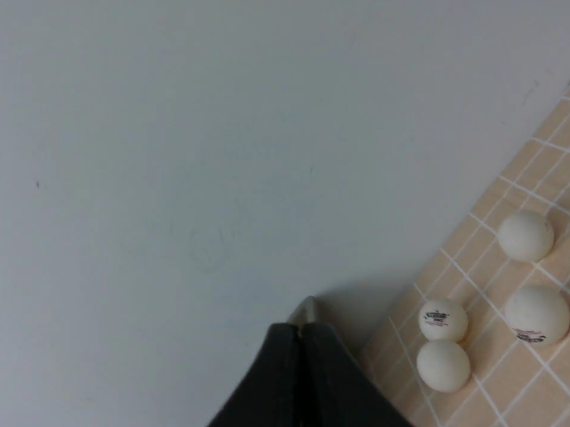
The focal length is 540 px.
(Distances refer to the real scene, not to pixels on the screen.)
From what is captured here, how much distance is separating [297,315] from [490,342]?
0.230 m

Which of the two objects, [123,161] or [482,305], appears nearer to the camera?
[482,305]

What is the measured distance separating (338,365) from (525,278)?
0.386 meters

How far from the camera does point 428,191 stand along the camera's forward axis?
579 millimetres

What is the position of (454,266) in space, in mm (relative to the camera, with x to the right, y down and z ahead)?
(170, 53, 545)

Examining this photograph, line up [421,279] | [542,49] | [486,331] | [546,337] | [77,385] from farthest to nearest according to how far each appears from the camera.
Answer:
1. [77,385]
2. [421,279]
3. [542,49]
4. [486,331]
5. [546,337]

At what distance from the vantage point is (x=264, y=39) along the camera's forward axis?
53.4 centimetres

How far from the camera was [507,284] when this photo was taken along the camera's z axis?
0.451 metres

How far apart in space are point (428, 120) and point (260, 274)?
0.245 metres

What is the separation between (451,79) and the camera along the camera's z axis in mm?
546

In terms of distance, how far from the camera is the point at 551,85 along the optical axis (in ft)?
1.792

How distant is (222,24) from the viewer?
1.738 ft

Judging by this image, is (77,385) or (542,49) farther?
(77,385)

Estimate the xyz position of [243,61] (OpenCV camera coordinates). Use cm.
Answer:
(-4.1, -15.0, 54.0)

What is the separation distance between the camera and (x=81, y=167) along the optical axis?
57.1 centimetres

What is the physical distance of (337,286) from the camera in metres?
0.613

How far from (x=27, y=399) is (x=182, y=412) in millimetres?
186

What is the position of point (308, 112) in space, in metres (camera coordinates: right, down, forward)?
(0.024, -0.103, 0.556)

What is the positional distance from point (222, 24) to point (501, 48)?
273 mm

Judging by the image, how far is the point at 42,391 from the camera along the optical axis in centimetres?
65.0

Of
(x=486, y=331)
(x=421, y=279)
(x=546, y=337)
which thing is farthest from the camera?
(x=421, y=279)

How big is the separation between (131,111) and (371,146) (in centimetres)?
24.8
